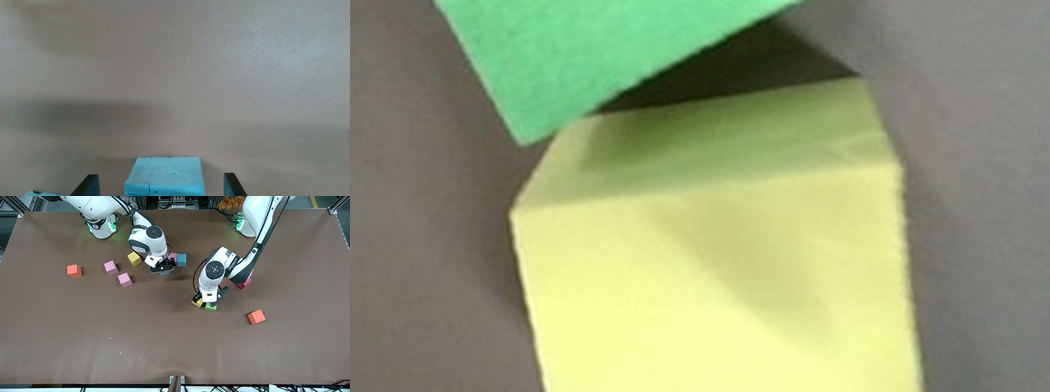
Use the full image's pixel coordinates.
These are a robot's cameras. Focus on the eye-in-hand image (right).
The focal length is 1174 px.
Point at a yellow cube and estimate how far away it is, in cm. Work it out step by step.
Position in the image: (725, 299)
Endpoints: (528, 318), (909, 279)
Span in pixels = √((909 − 528)² + (318 − 279)²) = 383 px
Actual span ≈ 6.3 cm
Depth = focal length × actual span / span in pixels = 1174 × 6.3 / 383 = 19.3 cm
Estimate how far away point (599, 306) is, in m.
0.192
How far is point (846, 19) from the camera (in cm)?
24.0
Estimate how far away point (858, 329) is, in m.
0.189
